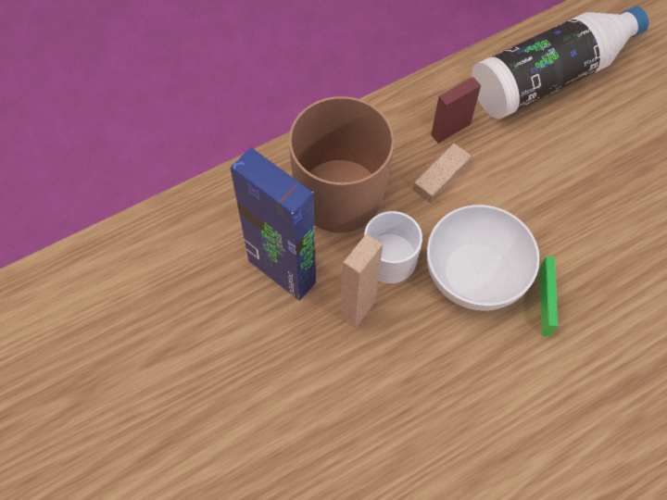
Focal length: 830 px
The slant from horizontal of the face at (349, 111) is 90 deg.
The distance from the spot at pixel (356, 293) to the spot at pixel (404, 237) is 12.9 cm.
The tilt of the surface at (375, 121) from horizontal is 90 deg.
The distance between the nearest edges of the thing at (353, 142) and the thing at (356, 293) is 6.1 cm.
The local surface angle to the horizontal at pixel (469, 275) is 0 deg.
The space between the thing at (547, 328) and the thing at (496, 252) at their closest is 1.1 cm.
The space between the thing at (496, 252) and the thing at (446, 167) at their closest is 3.9 cm.
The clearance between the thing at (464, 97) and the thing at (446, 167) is 1.5 cm.
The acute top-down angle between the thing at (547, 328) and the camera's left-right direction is 86 deg.
